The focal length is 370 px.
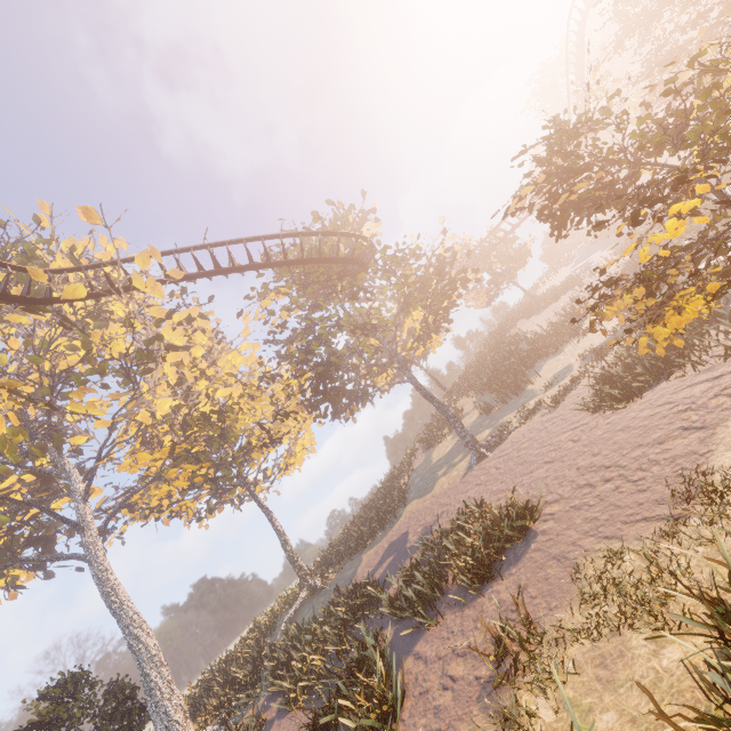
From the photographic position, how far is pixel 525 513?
1119 cm

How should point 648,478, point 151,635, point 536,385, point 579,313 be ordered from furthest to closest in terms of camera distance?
point 579,313, point 536,385, point 151,635, point 648,478

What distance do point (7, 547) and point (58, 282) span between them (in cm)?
1767

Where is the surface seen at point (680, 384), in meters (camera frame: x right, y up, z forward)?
(9.69, -0.58, 11.25)

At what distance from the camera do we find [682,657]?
5305 millimetres

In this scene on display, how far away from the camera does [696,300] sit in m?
6.32

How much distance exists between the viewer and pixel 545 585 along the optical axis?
28.3ft

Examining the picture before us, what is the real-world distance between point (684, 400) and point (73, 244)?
100 feet

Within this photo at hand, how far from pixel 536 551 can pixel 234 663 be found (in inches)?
839

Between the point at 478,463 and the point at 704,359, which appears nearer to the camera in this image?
the point at 704,359

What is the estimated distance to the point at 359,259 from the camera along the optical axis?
1883cm

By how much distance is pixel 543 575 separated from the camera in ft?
29.3

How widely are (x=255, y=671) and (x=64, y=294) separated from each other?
21.4 metres

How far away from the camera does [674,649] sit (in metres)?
5.50

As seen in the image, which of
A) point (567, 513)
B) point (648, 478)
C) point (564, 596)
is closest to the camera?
point (564, 596)

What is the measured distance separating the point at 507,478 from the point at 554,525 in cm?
578

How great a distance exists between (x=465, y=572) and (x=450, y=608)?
1124 millimetres

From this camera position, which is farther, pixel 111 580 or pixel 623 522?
pixel 111 580

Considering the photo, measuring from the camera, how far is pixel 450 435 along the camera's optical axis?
31.7 m

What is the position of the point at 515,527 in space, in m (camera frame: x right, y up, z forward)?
(4.42, -4.76, 10.77)

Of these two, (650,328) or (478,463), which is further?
(478,463)

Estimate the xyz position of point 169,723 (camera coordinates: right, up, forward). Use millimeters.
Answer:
(-8420, -15392, 15711)

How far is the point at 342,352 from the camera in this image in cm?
2202
